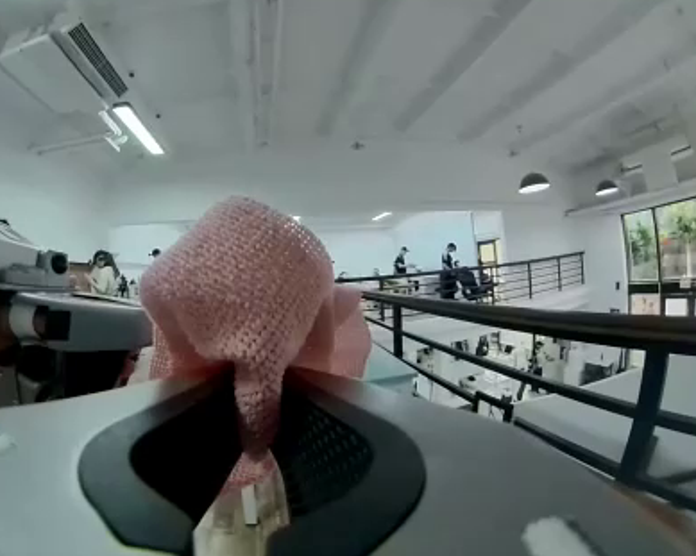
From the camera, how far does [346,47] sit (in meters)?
2.465

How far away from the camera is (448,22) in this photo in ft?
7.404

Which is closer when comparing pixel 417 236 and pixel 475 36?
pixel 475 36

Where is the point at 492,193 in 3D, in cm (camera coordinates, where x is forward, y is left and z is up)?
(552.1, -310.9, 163.7)

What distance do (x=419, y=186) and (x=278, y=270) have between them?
5433 millimetres

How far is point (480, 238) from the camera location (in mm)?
6065

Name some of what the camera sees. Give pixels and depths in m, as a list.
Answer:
- pink cloth (237, 297): 0.093 m

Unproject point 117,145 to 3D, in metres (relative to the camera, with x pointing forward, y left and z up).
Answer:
(2.129, 2.615, 1.517)

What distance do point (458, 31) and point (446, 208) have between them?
3317mm

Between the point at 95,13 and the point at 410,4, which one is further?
the point at 410,4

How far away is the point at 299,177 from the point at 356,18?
8.852ft

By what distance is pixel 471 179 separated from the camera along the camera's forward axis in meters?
5.323

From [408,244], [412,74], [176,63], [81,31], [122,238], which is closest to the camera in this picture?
[81,31]

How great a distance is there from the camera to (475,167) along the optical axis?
528.0 cm

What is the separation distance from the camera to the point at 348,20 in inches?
81.80

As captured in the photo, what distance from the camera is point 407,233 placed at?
567.6cm

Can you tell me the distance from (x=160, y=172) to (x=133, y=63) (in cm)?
227.9

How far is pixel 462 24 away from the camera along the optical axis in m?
2.290
